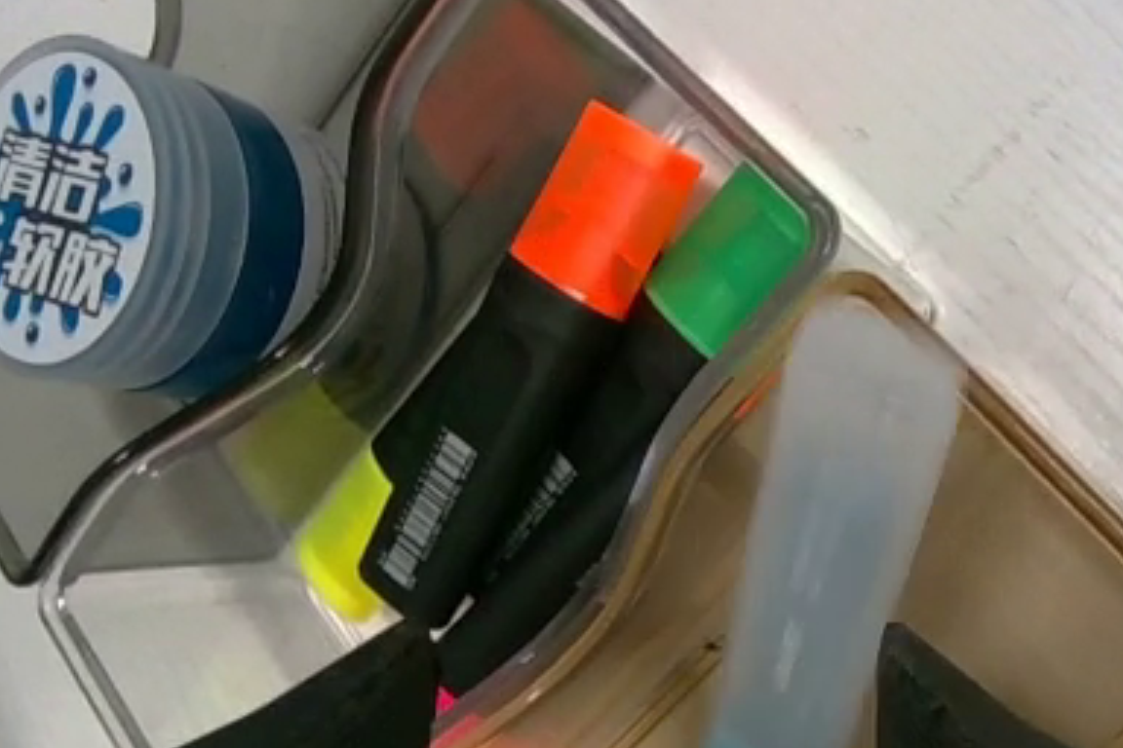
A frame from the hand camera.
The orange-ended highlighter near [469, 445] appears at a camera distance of 0.219 m.
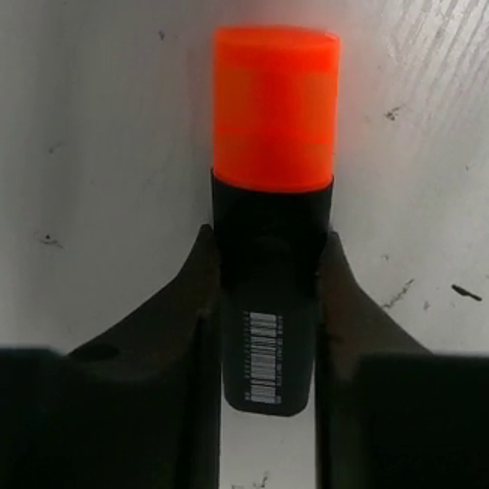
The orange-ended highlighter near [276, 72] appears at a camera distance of 0.114 m.
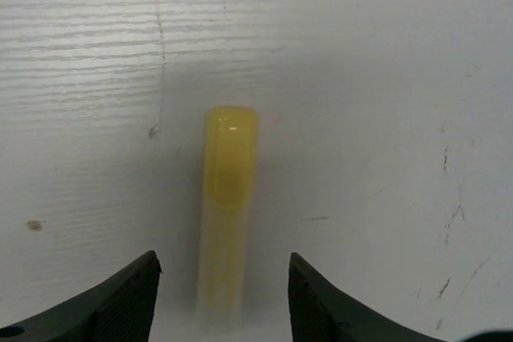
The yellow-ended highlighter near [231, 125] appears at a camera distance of 0.178 m.
